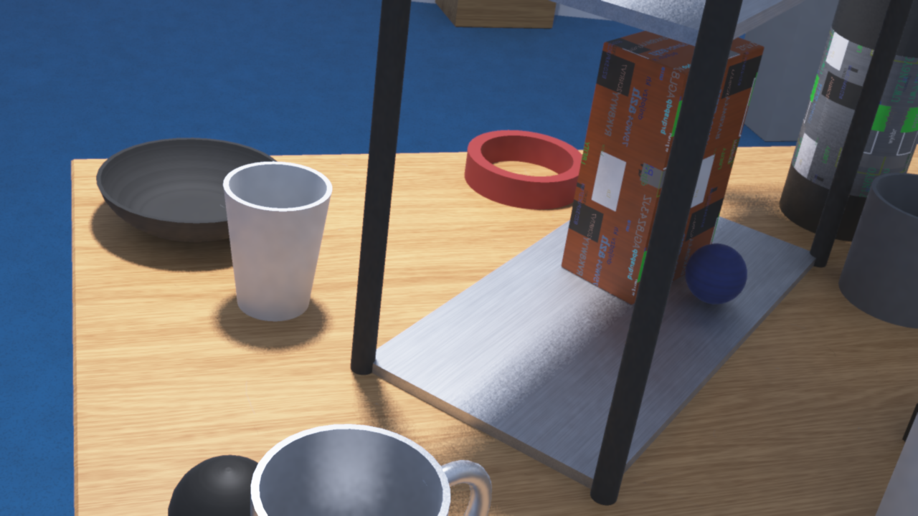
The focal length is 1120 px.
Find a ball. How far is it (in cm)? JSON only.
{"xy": [716, 274], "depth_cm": 74.1}
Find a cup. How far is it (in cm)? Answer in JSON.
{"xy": [275, 236], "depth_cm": 65.9}
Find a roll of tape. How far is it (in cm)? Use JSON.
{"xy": [519, 185], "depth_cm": 86.3}
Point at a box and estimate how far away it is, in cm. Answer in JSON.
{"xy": [641, 156], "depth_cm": 71.0}
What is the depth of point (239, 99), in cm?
250.3
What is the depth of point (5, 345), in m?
1.628
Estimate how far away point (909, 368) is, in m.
0.739
